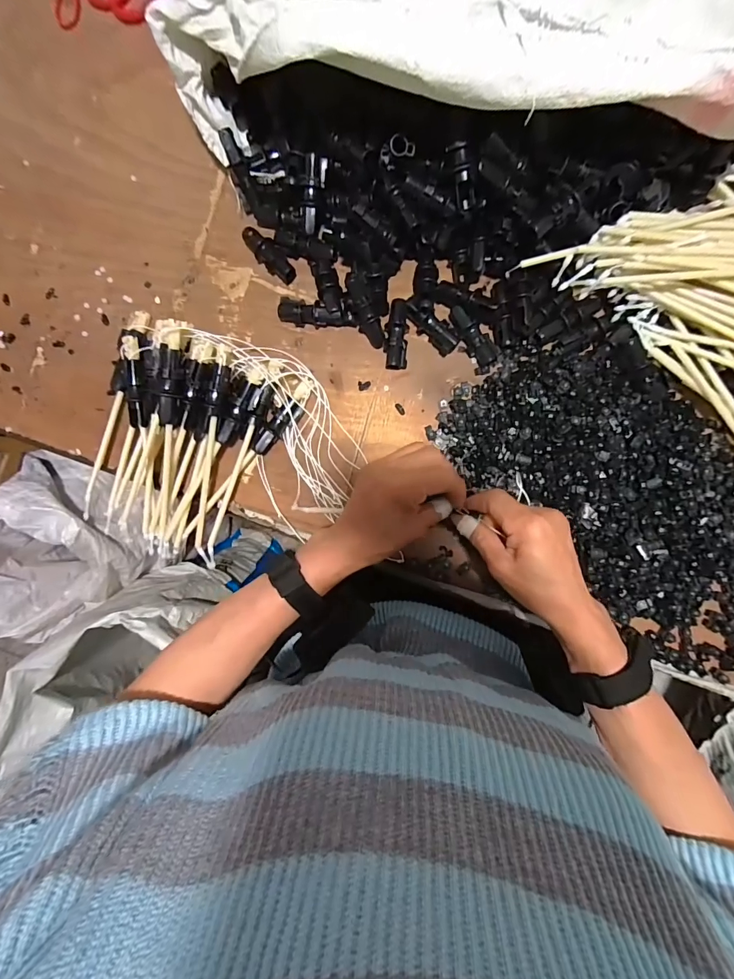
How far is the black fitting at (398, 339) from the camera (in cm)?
42.0
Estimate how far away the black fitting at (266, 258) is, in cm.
43.5
